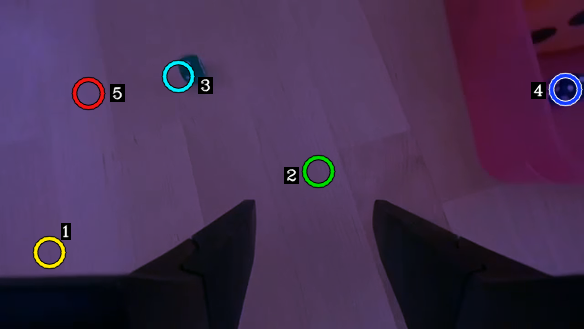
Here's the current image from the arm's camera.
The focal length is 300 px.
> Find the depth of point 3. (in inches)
8.0 inches.
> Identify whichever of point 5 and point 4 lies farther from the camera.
Point 5.
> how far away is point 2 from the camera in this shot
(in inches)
7.2 inches.
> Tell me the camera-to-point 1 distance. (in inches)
7.4 inches.
